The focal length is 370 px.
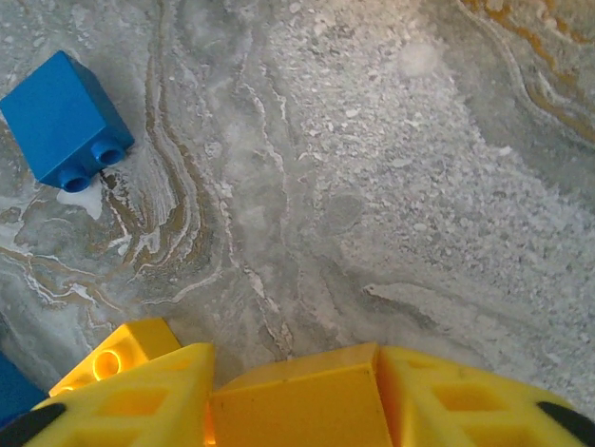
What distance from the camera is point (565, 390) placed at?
0.10 meters

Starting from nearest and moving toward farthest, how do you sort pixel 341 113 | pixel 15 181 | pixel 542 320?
pixel 542 320 < pixel 341 113 < pixel 15 181

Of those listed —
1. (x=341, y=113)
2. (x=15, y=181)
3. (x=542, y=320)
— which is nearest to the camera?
(x=542, y=320)

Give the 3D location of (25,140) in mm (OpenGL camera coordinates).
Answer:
(-95, 29, -129)

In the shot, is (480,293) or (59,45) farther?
(59,45)

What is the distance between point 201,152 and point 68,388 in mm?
82

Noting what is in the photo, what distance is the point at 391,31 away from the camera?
0.397 feet

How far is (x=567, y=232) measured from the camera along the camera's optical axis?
0.332 ft

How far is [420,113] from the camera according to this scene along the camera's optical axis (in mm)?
115

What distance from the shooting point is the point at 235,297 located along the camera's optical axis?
119 mm

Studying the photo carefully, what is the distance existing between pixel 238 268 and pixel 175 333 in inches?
1.18

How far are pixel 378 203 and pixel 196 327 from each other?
0.07 metres

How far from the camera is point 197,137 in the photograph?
0.13 meters

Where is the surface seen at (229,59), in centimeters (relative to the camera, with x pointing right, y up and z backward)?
(-2.5, 5.9, -13.3)

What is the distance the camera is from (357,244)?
4.46 inches

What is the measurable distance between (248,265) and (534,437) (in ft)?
0.28

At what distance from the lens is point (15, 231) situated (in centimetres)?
14.3

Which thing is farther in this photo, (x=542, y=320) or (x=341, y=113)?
(x=341, y=113)

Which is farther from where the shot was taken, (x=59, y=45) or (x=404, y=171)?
(x=59, y=45)

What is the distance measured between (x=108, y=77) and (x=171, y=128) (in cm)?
3.8

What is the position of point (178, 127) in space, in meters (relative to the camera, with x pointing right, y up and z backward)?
(-0.043, 0.034, -0.133)

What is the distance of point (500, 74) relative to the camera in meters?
0.11

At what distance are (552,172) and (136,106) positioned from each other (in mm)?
141
